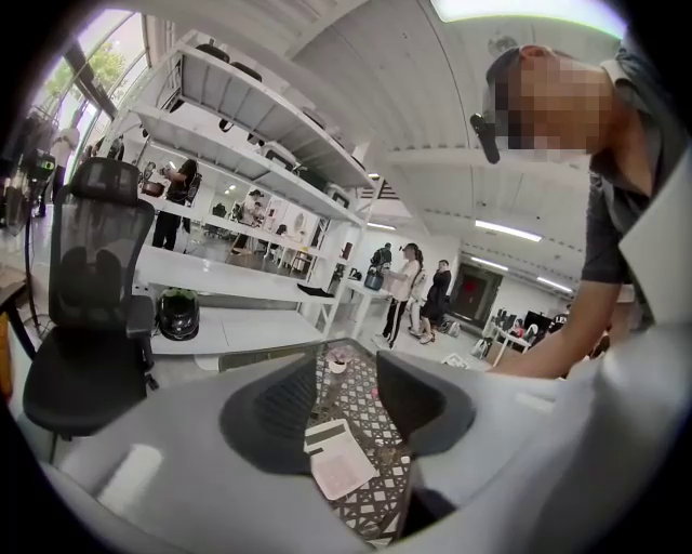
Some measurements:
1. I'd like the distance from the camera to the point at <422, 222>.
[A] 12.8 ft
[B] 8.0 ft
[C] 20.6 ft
A
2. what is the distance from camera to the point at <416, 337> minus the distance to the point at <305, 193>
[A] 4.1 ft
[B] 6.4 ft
B
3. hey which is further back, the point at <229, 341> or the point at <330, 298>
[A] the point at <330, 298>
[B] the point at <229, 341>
A
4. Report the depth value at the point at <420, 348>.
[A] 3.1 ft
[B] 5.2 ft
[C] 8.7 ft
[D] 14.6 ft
C
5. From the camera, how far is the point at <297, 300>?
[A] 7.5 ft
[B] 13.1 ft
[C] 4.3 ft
C
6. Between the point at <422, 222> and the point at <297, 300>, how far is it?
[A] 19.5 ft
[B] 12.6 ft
B
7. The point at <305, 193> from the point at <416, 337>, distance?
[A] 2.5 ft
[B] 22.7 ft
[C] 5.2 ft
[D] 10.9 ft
D
